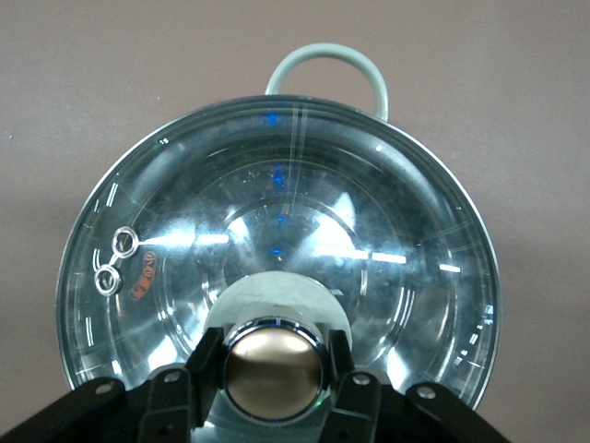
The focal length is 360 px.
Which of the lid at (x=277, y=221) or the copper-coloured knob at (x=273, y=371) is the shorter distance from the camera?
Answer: The copper-coloured knob.
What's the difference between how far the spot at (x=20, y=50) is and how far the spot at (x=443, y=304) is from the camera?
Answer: Roughly 9.6 centimeters.
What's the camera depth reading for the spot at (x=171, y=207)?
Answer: Roughly 20.8 centimeters.
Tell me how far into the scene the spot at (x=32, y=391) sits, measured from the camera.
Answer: Roughly 33.3 centimeters.
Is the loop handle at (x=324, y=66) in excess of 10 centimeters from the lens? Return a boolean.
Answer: True
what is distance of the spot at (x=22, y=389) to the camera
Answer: Roughly 33.3 centimeters.
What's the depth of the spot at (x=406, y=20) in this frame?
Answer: Roughly 31.1 centimeters.
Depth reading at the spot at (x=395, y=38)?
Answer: Roughly 31.2 centimeters.
